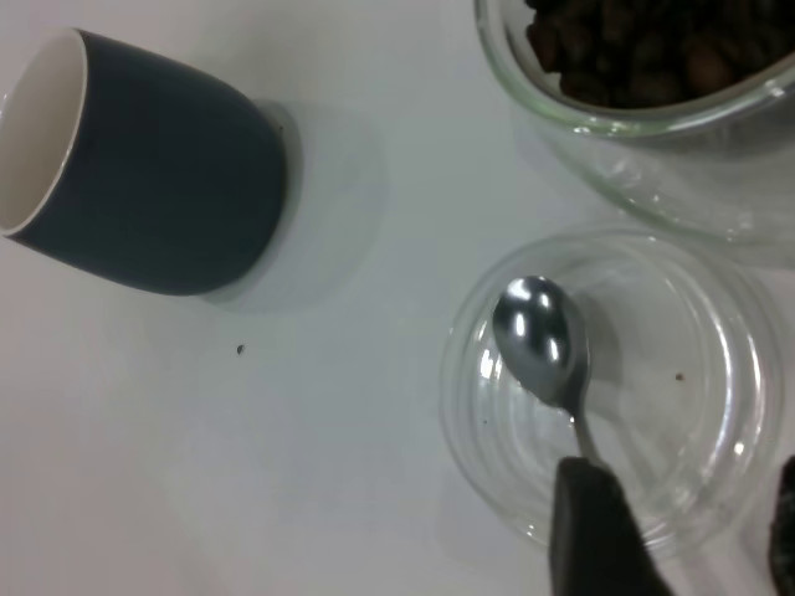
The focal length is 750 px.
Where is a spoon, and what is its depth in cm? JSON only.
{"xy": [539, 325], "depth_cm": 20.6}
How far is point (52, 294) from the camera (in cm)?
44.9
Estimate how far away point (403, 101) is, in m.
0.28
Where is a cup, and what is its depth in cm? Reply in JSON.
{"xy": [144, 173], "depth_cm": 26.7}
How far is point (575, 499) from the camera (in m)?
0.11
